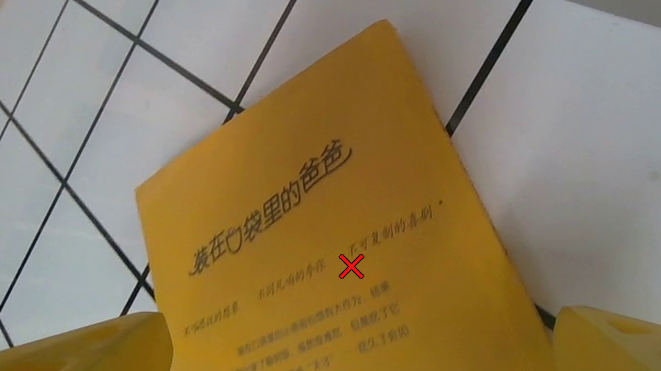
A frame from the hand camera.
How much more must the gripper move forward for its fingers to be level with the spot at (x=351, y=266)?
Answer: 1.9 inches
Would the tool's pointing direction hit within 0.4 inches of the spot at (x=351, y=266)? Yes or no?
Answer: no
